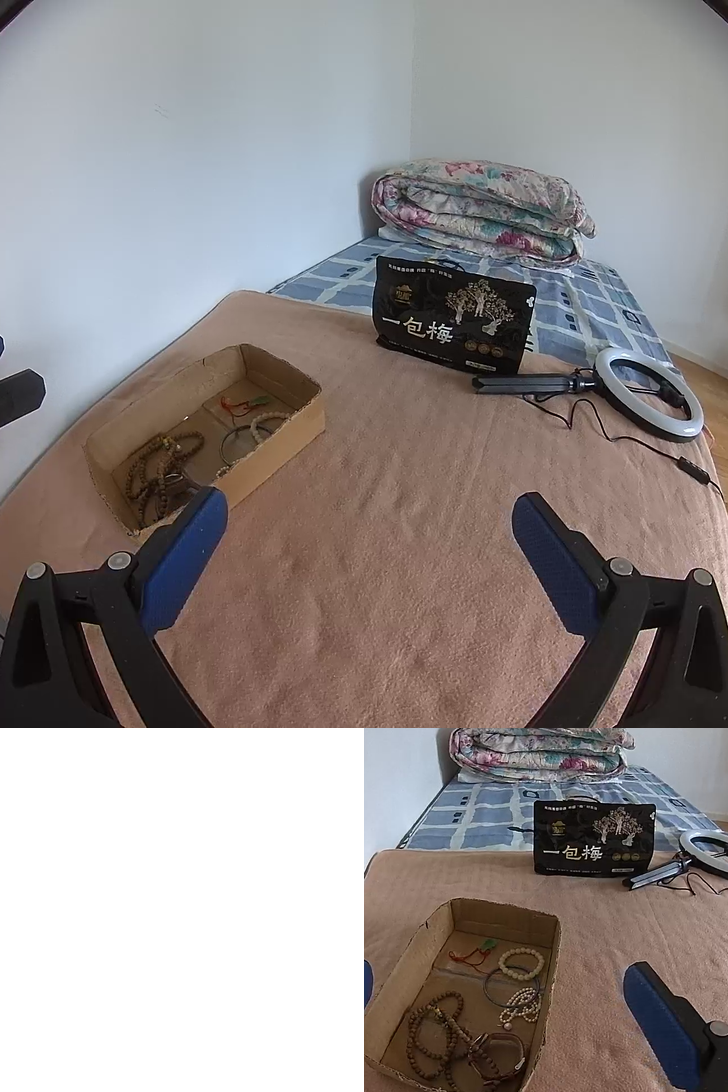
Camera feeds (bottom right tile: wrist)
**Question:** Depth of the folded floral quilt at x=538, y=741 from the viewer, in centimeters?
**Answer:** 104.6

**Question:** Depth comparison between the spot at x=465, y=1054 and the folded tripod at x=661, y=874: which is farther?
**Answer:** folded tripod at x=661, y=874

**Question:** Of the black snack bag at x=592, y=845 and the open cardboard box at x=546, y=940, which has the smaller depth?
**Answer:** open cardboard box

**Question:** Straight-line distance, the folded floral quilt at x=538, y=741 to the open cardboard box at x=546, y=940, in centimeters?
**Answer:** 91.8

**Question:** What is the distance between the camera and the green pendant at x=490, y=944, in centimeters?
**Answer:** 43.3

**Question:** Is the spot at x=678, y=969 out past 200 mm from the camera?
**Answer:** Yes.

